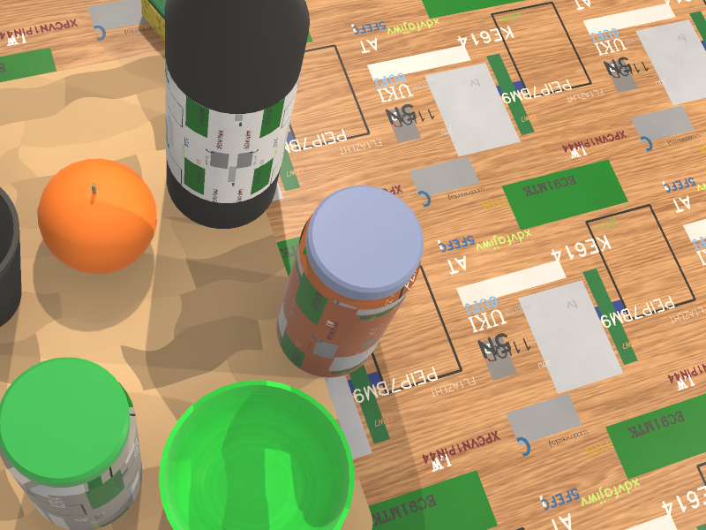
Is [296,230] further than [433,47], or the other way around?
[433,47]

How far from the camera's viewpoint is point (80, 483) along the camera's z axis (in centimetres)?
47.5

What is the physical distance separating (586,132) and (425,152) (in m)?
0.129

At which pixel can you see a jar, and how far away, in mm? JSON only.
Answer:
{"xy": [348, 279], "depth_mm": 515}

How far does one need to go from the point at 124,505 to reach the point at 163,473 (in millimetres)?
32

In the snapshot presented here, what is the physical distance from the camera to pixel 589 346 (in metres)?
0.694

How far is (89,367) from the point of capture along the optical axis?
48.6cm

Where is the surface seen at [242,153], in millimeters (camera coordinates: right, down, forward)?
(-65, -65, 587)

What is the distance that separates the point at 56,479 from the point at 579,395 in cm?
36.2

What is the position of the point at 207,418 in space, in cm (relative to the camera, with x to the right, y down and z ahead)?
(-8.8, 9.3, 60.6)

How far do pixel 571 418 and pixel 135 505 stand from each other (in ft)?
0.947

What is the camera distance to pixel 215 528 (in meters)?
0.598

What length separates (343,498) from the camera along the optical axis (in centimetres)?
58.9

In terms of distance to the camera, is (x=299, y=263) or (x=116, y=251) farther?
(x=116, y=251)

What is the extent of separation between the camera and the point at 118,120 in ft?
2.297

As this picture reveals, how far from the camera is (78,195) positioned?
602 mm

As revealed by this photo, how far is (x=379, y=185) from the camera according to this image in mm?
716

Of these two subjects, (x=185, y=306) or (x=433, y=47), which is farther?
(x=433, y=47)
